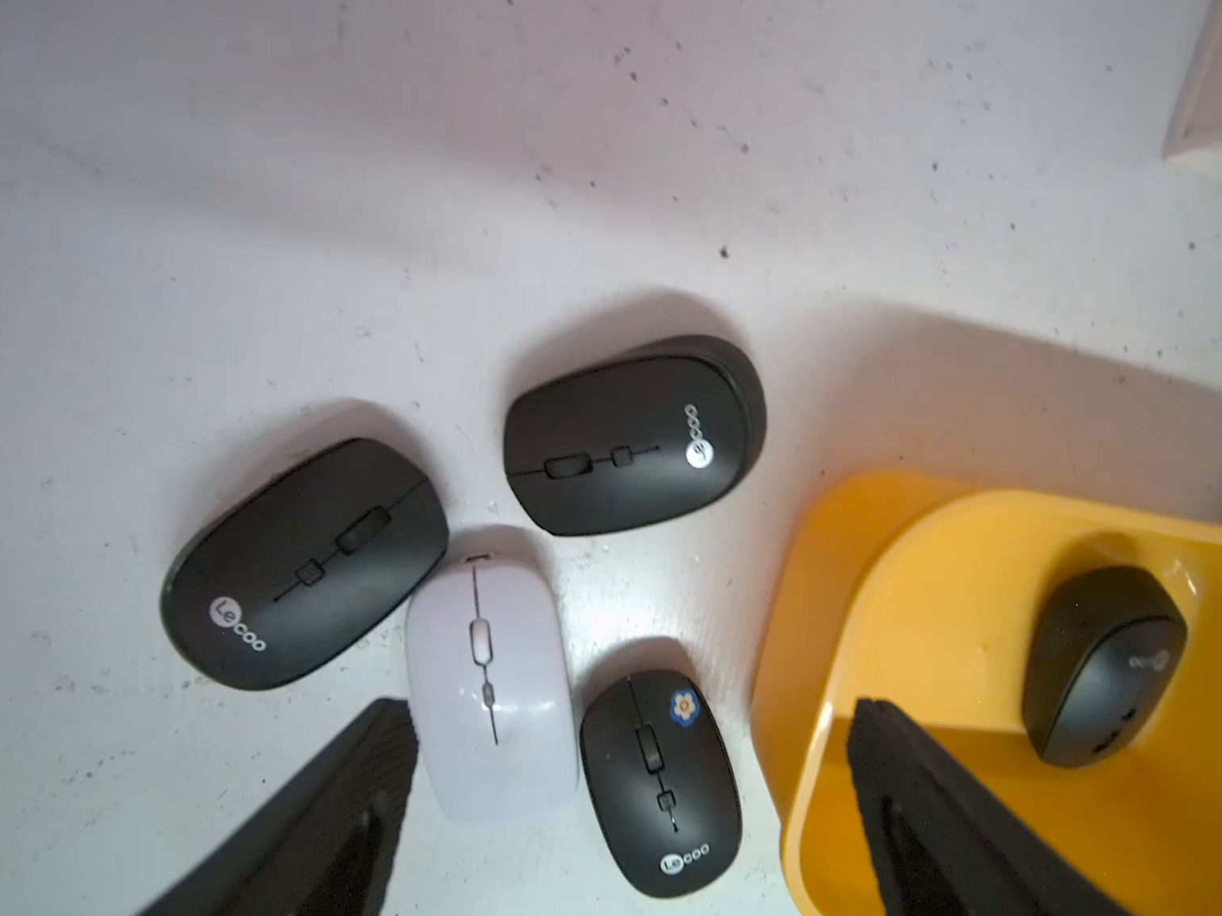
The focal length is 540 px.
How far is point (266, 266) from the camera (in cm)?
18.0
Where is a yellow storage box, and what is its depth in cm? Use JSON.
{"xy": [925, 567], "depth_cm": 24.0}
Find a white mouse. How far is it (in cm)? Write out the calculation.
Pixel: (493, 718)
Edges: (467, 560), (511, 825)
Span in pixels = √((511 − 467)² + (825 − 560)²) = 269 px
Real span ≈ 10.5 cm
Distance from the camera = focal length × real span ÷ span in pixels = 540 × 10.5 ÷ 269 = 21.1 cm
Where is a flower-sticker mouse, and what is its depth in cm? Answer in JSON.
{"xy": [685, 704], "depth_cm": 21.8}
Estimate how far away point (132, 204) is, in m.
0.171
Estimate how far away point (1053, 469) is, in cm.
24.4
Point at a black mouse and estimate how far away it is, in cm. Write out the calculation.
Pixel: (290, 578)
Edges: (253, 495), (356, 639)
Span in pixels = √((356 − 253)² + (639 − 495)²) = 177 px
Real span ≈ 5.6 cm
Distance from the camera = focal length × real span ÷ span in pixels = 540 × 5.6 ÷ 177 = 17.1 cm
